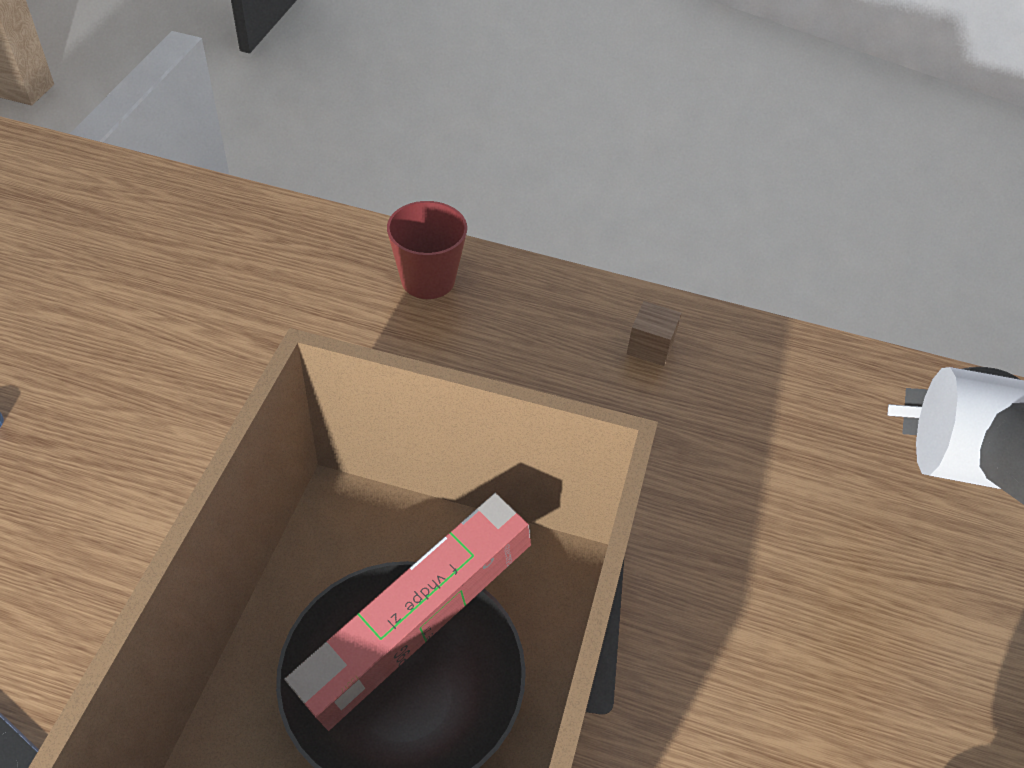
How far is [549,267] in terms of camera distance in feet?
3.68

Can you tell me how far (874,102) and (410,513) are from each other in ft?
7.41

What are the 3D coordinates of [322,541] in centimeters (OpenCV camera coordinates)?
(-16.4, 13.6, 88.6)

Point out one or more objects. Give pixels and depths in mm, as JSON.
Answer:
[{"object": "bowl", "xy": [418, 699], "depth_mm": 797}, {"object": "cup", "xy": [427, 236], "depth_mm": 1094}]

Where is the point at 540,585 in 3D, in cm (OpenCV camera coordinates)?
(2.4, 17.1, 87.0)

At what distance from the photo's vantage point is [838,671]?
2.747 feet

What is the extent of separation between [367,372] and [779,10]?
2.51m

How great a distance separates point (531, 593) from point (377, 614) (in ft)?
0.52

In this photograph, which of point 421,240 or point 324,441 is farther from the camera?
point 421,240

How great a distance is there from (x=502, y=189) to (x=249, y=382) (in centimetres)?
150.2

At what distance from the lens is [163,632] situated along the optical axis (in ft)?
2.29

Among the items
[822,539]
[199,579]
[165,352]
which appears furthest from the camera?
[165,352]

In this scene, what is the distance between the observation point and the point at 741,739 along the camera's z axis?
0.80 metres

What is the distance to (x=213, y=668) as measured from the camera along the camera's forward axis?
2.645 ft

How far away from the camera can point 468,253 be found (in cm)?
113.0

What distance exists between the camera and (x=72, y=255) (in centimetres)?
109.7

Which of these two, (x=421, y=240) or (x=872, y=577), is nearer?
(x=872, y=577)

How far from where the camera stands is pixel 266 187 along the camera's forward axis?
118.4 centimetres
